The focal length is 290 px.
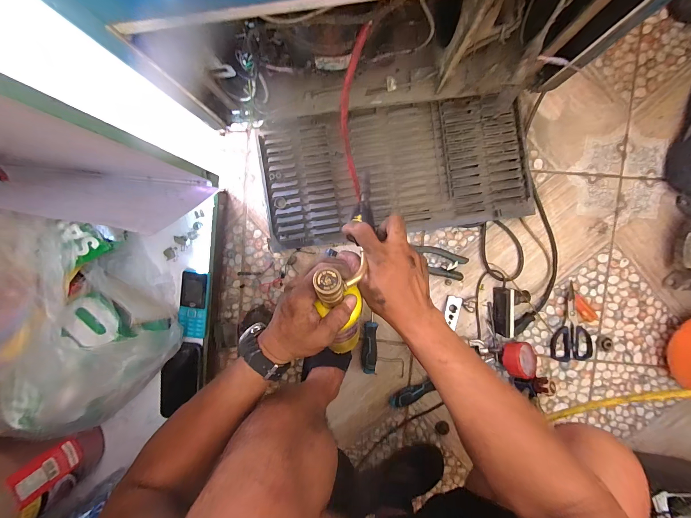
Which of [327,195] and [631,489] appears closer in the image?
[631,489]

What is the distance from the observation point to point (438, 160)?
0.60 meters

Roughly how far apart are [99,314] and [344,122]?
46.9 centimetres

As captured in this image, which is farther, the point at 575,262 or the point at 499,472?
the point at 575,262

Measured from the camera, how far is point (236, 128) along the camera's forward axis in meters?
0.64

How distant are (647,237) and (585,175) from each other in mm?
184

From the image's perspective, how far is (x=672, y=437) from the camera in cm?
64.1

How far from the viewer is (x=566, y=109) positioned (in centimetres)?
60.0

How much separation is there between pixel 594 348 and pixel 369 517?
1.939 feet

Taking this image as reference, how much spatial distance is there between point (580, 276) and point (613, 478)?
14.69 inches

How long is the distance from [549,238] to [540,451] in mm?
469

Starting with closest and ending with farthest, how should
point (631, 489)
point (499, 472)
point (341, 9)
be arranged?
point (499, 472), point (341, 9), point (631, 489)

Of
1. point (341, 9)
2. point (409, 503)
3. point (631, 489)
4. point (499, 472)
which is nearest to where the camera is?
point (499, 472)

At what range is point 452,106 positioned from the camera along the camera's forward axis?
596 mm

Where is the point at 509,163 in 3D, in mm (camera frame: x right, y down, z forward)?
(332, -194, 589)

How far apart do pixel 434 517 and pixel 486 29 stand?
2.738ft

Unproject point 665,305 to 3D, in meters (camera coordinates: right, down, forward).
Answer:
(0.693, 0.101, 0.628)

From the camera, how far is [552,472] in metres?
0.28

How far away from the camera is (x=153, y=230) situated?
0.38 m

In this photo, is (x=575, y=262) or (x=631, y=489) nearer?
(x=631, y=489)

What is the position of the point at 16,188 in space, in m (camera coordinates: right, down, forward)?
(-0.628, -0.134, 0.554)

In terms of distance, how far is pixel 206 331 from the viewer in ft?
1.83

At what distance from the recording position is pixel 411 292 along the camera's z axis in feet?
1.12
